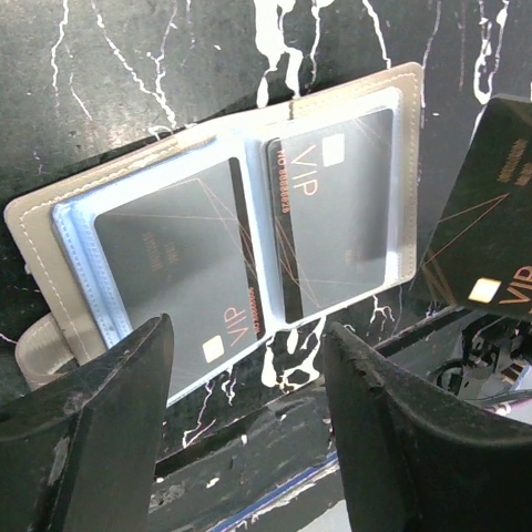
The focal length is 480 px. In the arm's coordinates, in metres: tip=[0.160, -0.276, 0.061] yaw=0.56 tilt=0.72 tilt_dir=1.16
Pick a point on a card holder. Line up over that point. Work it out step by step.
Card holder: pixel (161, 233)
Going straight down, the gripper lands at: (191, 284)
Gap right in the picture ≈ -0.010 m
Gap up in the picture ≈ 0.024 m
Picture right, in the arm's axes = (cos(yaw), sin(yaw)) = (cos(0.56), sin(0.56)) = (0.847, 0.531)
Picture up, in the arm's axes = (-sin(yaw), cos(yaw)) = (-0.531, 0.847)
Move = gap right × picture right + gap up × picture up = -0.010 × (0.847, 0.531) + 0.024 × (-0.531, 0.847) = (-0.021, 0.015) m
New position = tip + move = (0.160, -0.276) + (-0.021, 0.015) = (0.139, -0.261) m
Distance to move = √((-0.021)² + 0.015²) = 0.026 m
Lined up before moving (within 0.02 m)? 0.026 ≥ 0.02, so no
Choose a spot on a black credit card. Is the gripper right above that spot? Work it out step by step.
Black credit card: pixel (330, 161)
Going straight down, the gripper lands at: (191, 284)
Gap right in the picture ≈ 0.059 m
Gap up in the picture ≈ 0.037 m
Picture right, in the arm's axes = (cos(yaw), sin(yaw)) = (cos(0.56), sin(0.56)) = (0.847, 0.531)
Picture up, in the arm's axes = (-sin(yaw), cos(yaw)) = (-0.531, 0.847)
Move = gap right × picture right + gap up × picture up = 0.059 × (0.847, 0.531) + 0.037 × (-0.531, 0.847) = (0.030, 0.063) m
New position = tip + move = (0.160, -0.276) + (0.030, 0.063) = (0.190, -0.213) m
Distance to move = √(0.030² + 0.063²) = 0.070 m
Lined up (within 0.02 m)? 0.070 ≥ 0.02, so no
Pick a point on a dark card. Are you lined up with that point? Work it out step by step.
Dark card: pixel (525, 215)
Going straight down, the gripper lands at: (191, 284)
Gap right in the picture ≈ 0.101 m
Gap up in the picture ≈ 0.024 m
Picture right, in the arm's axes = (cos(yaw), sin(yaw)) = (cos(0.56), sin(0.56)) = (0.847, 0.531)
Picture up, in the arm's axes = (-sin(yaw), cos(yaw)) = (-0.531, 0.847)
Move = gap right × picture right + gap up × picture up = 0.101 × (0.847, 0.531) + 0.024 × (-0.531, 0.847) = (0.073, 0.074) m
New position = tip + move = (0.160, -0.276) + (0.073, 0.074) = (0.233, -0.202) m
Distance to move = √(0.073² + 0.074²) = 0.104 m
Lined up (within 0.02 m)? 0.104 ≥ 0.02, so no
